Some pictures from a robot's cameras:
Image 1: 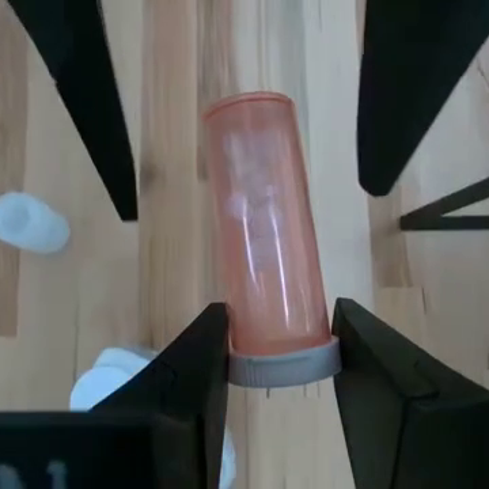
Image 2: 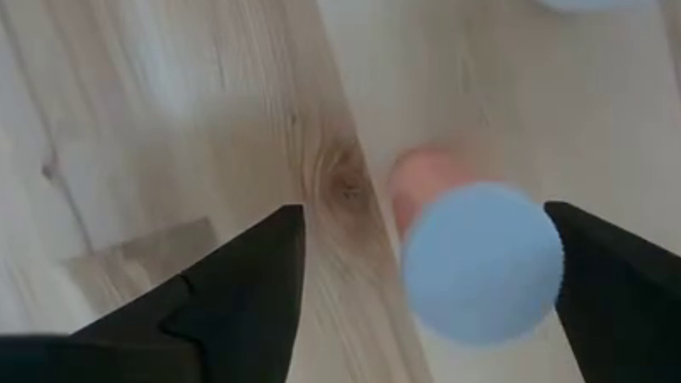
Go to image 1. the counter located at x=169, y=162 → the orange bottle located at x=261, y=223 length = 0.258 m
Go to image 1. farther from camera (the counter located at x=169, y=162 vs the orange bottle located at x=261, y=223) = the counter
